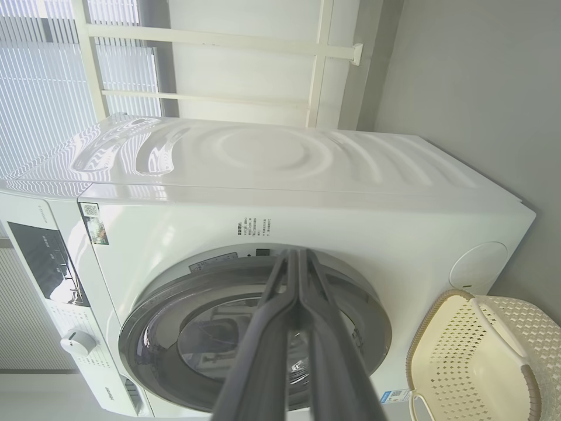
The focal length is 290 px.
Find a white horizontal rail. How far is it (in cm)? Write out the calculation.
Location: (138, 33)
Edge pixels: (87, 27), (356, 51)
Span in the image = √((356 − 87)² + (51 − 27)²) = 270 px
Real span ≈ 98.5 cm
Depth = focal length × real span / span in the image = 290 × 98.5 / 270 = 105.8 cm
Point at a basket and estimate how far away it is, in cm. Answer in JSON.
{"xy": [499, 369], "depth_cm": 54.3}
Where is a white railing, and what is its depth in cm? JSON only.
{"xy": [317, 48], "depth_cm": 109.3}
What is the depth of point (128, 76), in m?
1.164
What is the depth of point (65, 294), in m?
0.451
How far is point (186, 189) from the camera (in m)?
0.407
